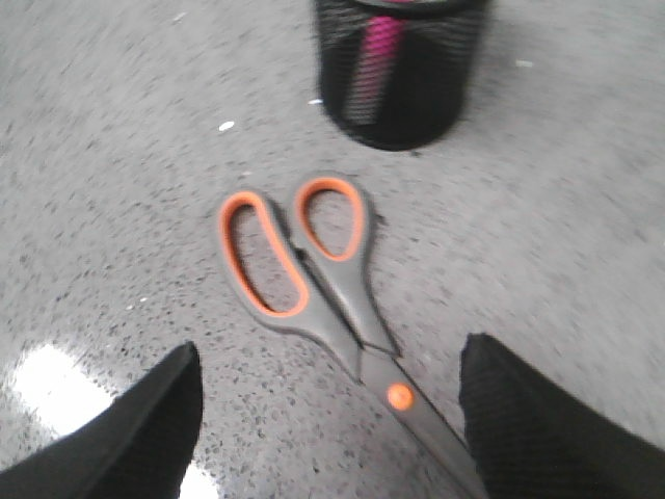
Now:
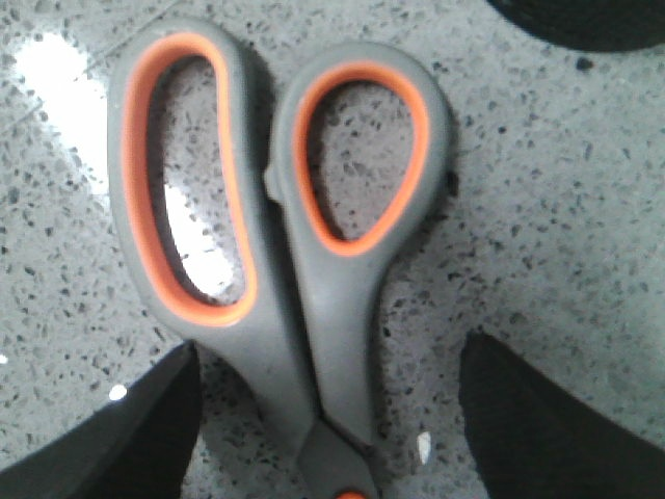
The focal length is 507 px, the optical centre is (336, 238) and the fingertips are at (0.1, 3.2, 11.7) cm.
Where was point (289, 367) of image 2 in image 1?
[335, 323]
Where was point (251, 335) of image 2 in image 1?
[311, 313]
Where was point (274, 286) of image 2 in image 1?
[314, 287]
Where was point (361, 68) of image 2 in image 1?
[319, 182]
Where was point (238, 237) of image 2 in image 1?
[289, 271]
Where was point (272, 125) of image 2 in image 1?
[287, 220]
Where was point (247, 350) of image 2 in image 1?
[312, 322]
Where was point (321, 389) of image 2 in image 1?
[357, 331]
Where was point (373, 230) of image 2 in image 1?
[349, 247]
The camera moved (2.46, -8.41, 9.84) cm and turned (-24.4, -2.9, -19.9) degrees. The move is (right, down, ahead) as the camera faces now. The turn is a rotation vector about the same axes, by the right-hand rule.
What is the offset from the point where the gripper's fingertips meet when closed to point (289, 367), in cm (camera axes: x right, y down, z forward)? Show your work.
Match in image 1: (335, 323)
Lens distortion: small
Corrected for the turn = (335, 323) rotated by (24.4, 2.9, 19.9) degrees = (370, 107)
Disparity in y = 107 - 367 = -260 px
Pixels from centre = 107 - 238 = -131 px
Depth = (focal length * move down - pixels from centre * move ahead) / disparity = (507 * (-8.41) - (-131) * 9.84) / (-260) = (-4263.87 - (-1289.04)) / (-260) = -2974.83 / (-260) = 11.4 cm
Right of the camera = (x - centre x) * depth / focal length = (289 - 336) * 11.4 / 507 = -1.1 cm
Down from the camera = (y - centre y) * depth / focal length = (367 - 238) * 11.4 / 507 = 2.9 cm
Offset = (right, down, depth) - fingertips = (-1.1, 2.9, 11.4) - (0.1, 3.2, 11.7) = (-1.2, -0.3, -0.3) cm
Between the fingers? yes
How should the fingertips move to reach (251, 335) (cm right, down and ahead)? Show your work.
Match in image 1: (311, 313)
Lens distortion: small
Corrected for the turn = (311, 313) rotated by (24.4, 2.9, 19.9) degrees = (350, 88)
Disparity in y = 88 - 335 = -247 px
Pixels from centre = 88 - 238 = -150 px
Depth = (focal length * move down - pixels from centre * move ahead) / disparity = (507 * (-8.41) - (-150) * 9.84) / (-247) = (-4263.87 - (-1476)) / (-247) = -2787.87 / (-247) = 11.3 cm
Right of the camera = (x - centre x) * depth / focal length = (251 - 336) * 11.3 / 507 = -1.9 cm
Down from the camera = (y - centre y) * depth / focal length = (335 - 238) * 11.3 / 507 = 2.2 cm
Offset = (right, down, depth) - fingertips = (-1.9, 2.2, 11.3) - (0.1, 3.2, 11.7) = (-2.0, -1.0, -0.4) cm
Between the fingers? maybe
